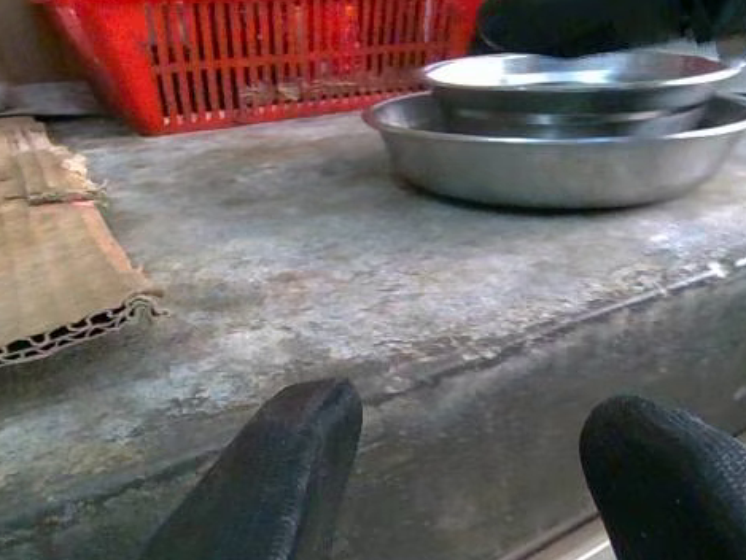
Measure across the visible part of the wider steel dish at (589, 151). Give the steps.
True span ≈ 13.4 cm
Opposite edges: (386, 150), (730, 153)
Apparent span = √((730 - 386)² + (153 - 150)²) = 344 px
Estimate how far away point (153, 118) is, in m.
0.407
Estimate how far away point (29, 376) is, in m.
0.147
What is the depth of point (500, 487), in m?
0.182
